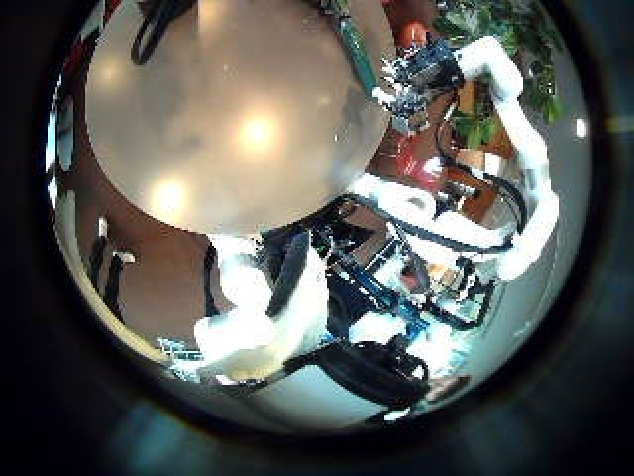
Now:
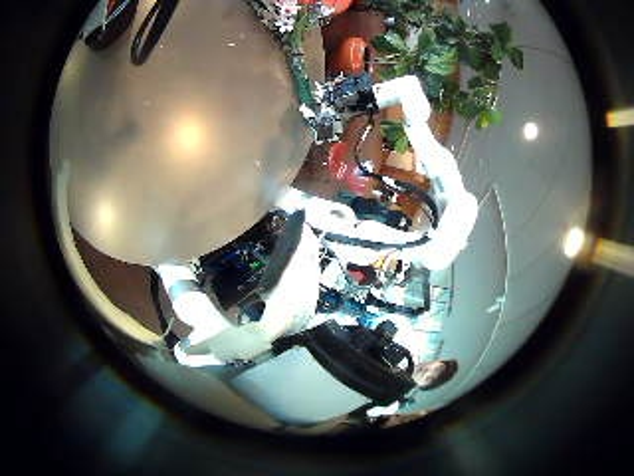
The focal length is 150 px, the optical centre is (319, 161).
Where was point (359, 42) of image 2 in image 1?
[419, 28]
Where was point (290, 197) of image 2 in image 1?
[364, 181]
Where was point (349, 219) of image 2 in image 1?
[430, 210]
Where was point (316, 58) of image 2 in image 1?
[385, 37]
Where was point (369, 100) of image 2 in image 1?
[452, 71]
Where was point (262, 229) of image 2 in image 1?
[330, 213]
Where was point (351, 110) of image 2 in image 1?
[432, 88]
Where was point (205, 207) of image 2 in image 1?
[280, 178]
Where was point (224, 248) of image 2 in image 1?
[290, 228]
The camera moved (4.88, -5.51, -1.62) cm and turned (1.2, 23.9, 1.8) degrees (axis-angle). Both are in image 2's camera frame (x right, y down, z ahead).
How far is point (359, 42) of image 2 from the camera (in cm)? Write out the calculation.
Match in image 1: (419, 28)
Lens distortion: too large to triangulate
Depth by eye ≈ 140.3 cm
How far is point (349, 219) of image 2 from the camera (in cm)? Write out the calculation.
Match in image 1: (430, 210)
Lens distortion: too large to triangulate
Depth by eye ≈ 45.2 cm
